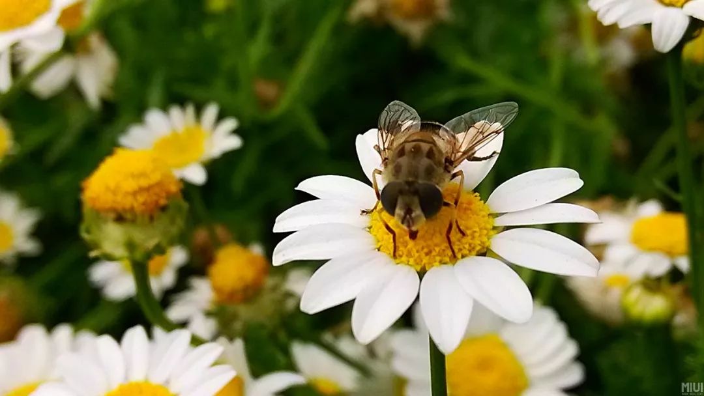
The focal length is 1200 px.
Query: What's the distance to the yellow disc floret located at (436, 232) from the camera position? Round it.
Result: The camera is 0.12 m from the yellow disc floret located at (436, 232).
